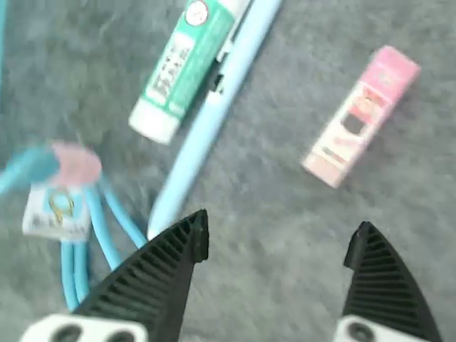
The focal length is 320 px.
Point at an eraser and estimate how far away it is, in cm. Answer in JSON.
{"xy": [359, 117], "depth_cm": 14.0}
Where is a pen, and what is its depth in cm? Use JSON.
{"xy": [214, 106], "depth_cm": 14.6}
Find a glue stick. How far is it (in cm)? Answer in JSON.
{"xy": [187, 68], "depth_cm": 14.0}
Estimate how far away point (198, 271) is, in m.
0.160
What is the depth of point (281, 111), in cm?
15.0
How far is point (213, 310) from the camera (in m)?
0.163
